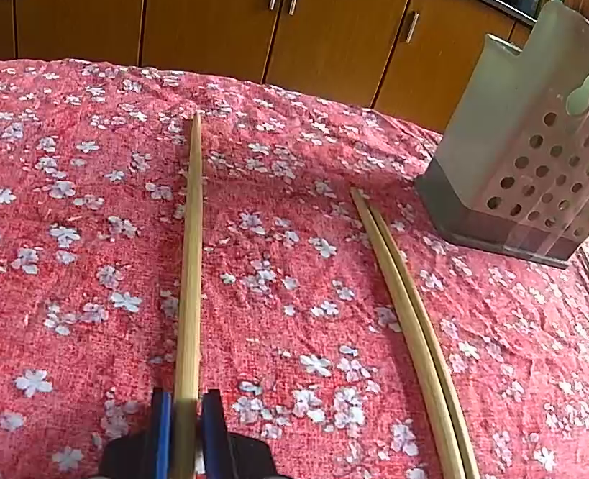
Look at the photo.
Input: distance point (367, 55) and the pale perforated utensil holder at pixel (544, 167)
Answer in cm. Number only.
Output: 122.7
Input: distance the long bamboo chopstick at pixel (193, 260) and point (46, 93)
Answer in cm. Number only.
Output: 16.4
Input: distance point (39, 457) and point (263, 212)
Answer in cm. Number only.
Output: 13.8
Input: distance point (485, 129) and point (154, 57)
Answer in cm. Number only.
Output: 118.7
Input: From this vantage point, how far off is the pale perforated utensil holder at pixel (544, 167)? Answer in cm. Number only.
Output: 20.8
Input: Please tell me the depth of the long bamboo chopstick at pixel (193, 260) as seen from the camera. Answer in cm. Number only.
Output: 15.9
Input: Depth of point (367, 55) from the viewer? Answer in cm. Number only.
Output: 130.6
